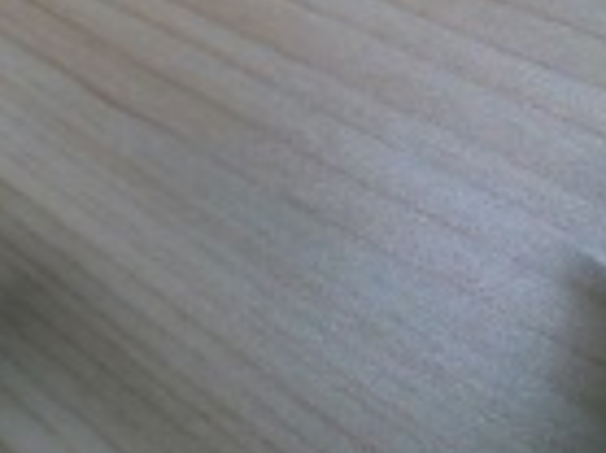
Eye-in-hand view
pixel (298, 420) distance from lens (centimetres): 10.7
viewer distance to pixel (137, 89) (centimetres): 12.2
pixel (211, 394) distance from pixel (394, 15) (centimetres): 5.7
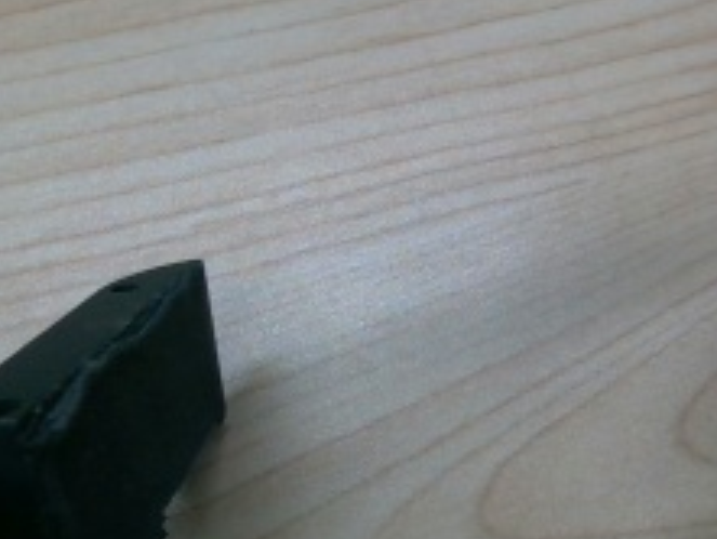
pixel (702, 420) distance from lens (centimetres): 9.5
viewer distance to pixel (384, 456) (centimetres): 9.9
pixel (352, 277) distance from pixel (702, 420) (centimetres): 5.7
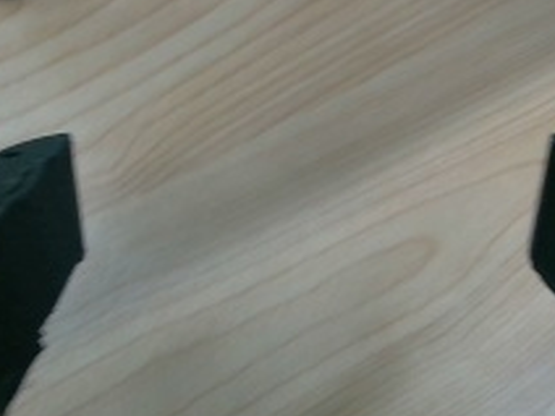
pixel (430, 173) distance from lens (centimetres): 15.4
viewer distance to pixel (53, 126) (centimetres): 15.1
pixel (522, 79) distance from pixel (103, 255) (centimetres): 13.1
